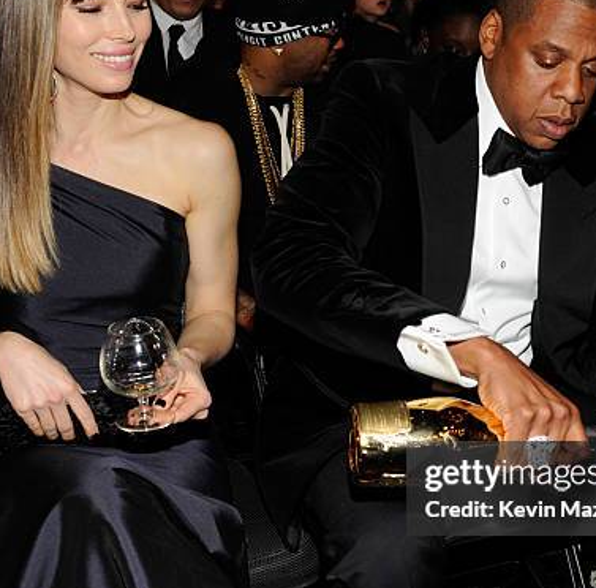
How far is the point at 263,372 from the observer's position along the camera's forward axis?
317cm

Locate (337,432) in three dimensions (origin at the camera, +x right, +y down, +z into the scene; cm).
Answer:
(8, 29, 253)

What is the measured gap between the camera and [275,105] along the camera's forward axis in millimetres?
3763

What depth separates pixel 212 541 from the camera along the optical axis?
228cm

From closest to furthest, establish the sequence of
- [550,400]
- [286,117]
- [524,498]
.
[550,400]
[524,498]
[286,117]

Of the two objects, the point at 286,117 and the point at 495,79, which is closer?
the point at 495,79

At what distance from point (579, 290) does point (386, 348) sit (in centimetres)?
71

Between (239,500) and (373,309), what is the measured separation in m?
0.66

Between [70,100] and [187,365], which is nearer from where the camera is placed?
[187,365]

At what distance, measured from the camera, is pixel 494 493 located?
2.40m

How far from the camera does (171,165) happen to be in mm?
2639

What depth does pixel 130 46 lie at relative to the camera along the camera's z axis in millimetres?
2465

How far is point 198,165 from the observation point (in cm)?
264

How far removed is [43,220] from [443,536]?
1.04 meters

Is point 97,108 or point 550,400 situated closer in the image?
point 550,400

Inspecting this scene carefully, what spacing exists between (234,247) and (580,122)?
818mm

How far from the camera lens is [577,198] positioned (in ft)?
8.74

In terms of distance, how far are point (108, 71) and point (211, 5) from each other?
11.9 ft

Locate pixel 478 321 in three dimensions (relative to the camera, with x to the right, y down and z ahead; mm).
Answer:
(398, 61, 2682)

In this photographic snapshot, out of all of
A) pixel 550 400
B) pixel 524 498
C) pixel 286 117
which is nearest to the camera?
pixel 550 400

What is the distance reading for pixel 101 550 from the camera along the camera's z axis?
6.94 ft

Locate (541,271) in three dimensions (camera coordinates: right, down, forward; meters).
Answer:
(0.53, -0.05, 2.65)

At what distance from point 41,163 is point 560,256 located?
44.2 inches
